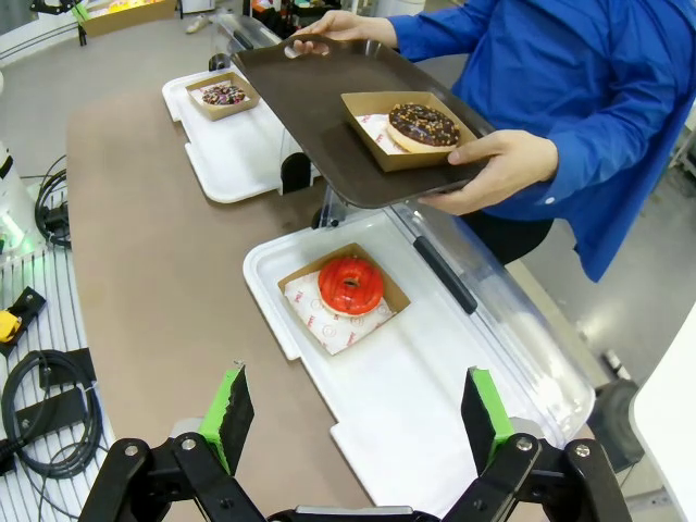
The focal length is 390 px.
Tell me whether the red donut located at (351, 285) needs to go down or up in the image to reach the cardboard box located at (361, 103). up
Does the red donut located at (351, 285) have a width below 4cm? True or false? false
Considering only the image's vertical axis, to reach the donut box located at (337, 332), which way does the cardboard box located at (361, 103) need to move? down
Toward the cardboard box located at (361, 103), how far does the chocolate donut located at (419, 127) need to go in each camera direction: left/right, up/down, forward/back? Answer in centimeters. A rough figure will do. left: 7cm, up: 4cm, forward: 1cm
